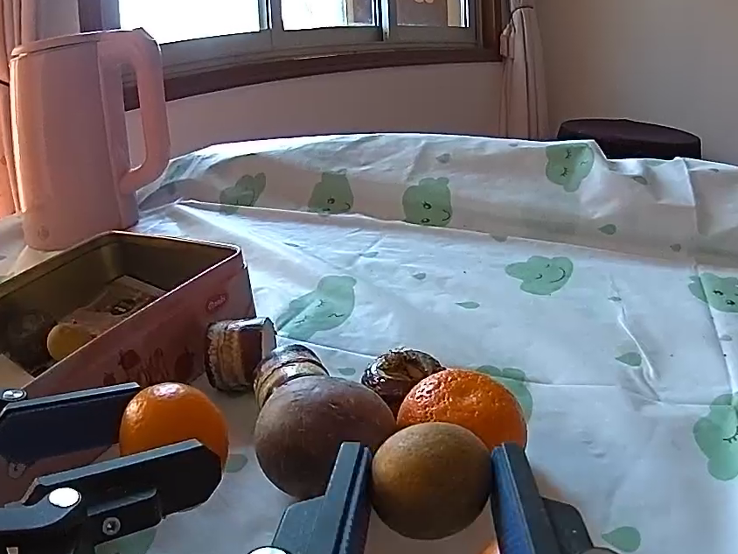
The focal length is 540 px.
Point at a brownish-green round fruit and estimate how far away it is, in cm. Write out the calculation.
Pixel: (431, 476)
Opposite edges: (372, 480), (491, 480)
Span in the image = 491 - 372 = 119 px
Actual span ≈ 2.5 cm
Distance from the camera = focal length * actual span / span in the image = 540 * 2.5 / 119 = 11.3 cm
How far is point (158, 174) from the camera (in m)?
0.472
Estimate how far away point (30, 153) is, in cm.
40.8
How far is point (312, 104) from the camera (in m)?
1.508
